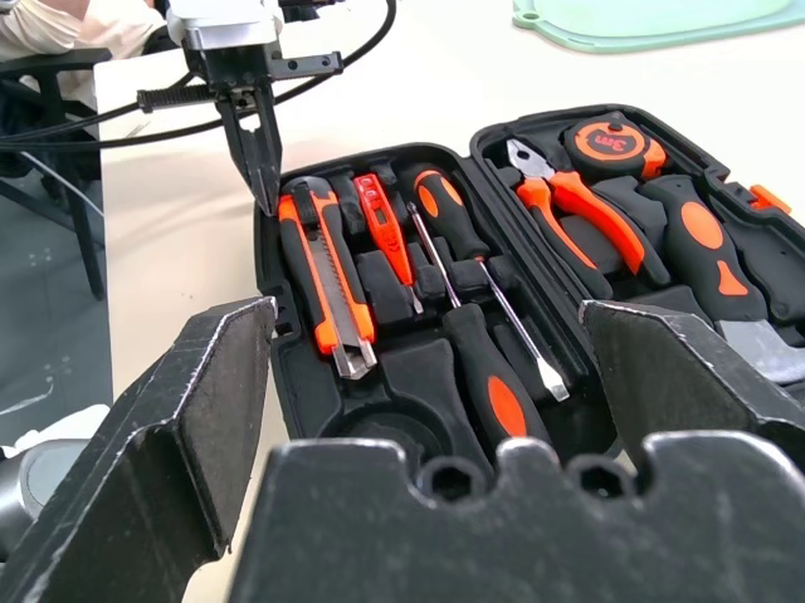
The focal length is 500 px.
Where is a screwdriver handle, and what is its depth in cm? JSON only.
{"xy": [699, 250], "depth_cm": 26.5}
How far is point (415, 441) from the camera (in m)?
0.217
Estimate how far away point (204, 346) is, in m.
0.069
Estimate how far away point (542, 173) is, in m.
0.325
